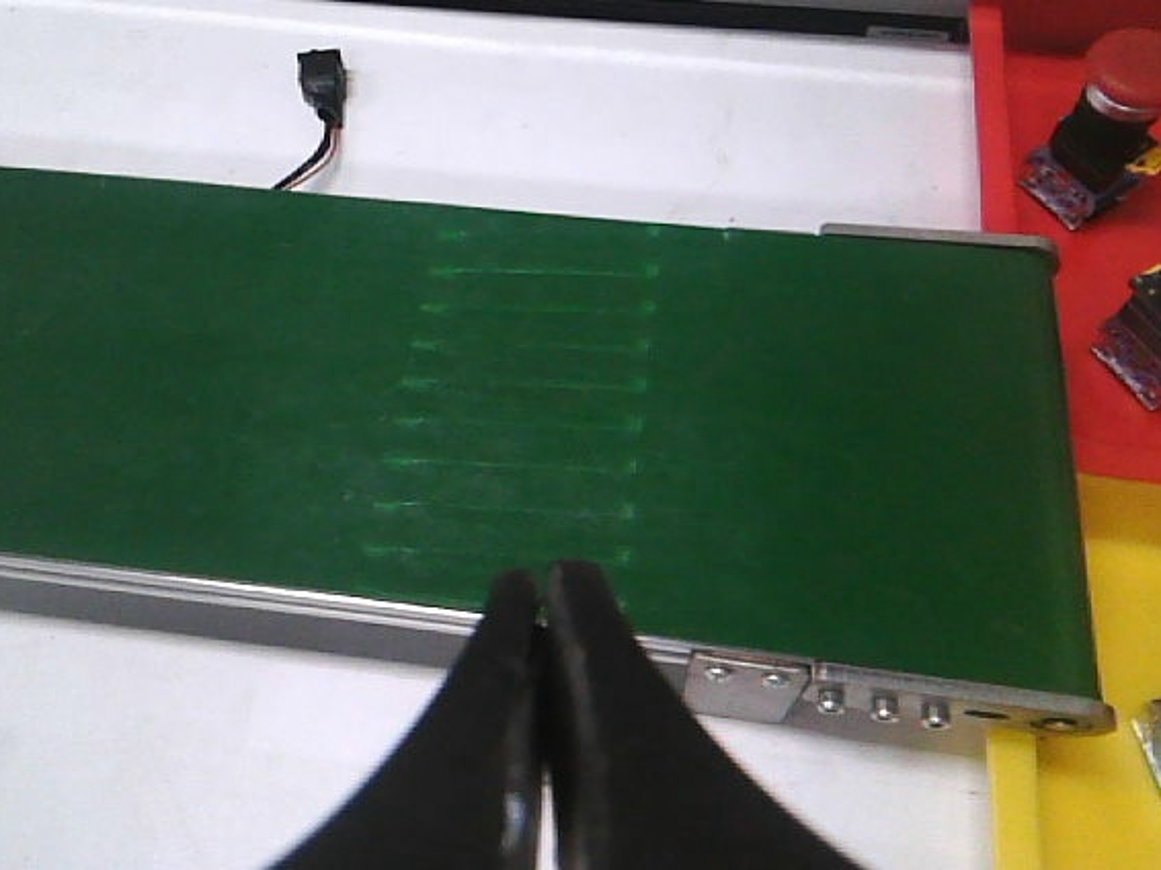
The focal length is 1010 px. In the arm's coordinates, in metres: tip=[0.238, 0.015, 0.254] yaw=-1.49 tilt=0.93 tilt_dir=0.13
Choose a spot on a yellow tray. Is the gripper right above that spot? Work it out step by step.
Yellow tray: at (1100, 805)
Going straight down, the gripper lands at: (614, 855)
Gap right in the picture ≈ 0.150 m
Gap up in the picture ≈ 0.020 m
Picture right, in the arm's axes = (cos(yaw), sin(yaw)) = (cos(-1.49), sin(-1.49)) = (0.081, -0.997)
Picture up, in the arm's axes = (-sin(yaw), cos(yaw)) = (0.997, 0.081)
Move = gap right * picture right + gap up * picture up = 0.150 * (0.081, -0.997) + 0.020 * (0.997, 0.081) = (0.032, -0.148) m
Target = tip + move = (0.238, 0.015) + (0.032, -0.148) = (0.270, -0.133) m
Distance to move = sqrt(0.032^2 + (-0.148)^2) = 0.151 m
Lined up (within 0.02 m)? 0.151 >= 0.02, so no
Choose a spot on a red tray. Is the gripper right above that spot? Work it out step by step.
Red tray: at (1008, 89)
Going straight down, the gripper lands at: (614, 855)
Gap right in the picture ≈ 0.191 m
Gap up in the picture ≈ 0.320 m
Picture right, in the arm's axes = (cos(yaw), sin(yaw)) = (cos(-1.49), sin(-1.49)) = (0.081, -0.997)
Picture up, in the arm's axes = (-sin(yaw), cos(yaw)) = (0.997, 0.081)
Move = gap right * picture right + gap up * picture up = 0.191 * (0.081, -0.997) + 0.320 * (0.997, 0.081) = (0.335, -0.165) m
Target = tip + move = (0.238, 0.015) + (0.335, -0.165) = (0.573, -0.150) m
Distance to move = sqrt(0.335^2 + (-0.165)^2) = 0.373 m
Lined up (within 0.02 m)? 0.373 >= 0.02, so no
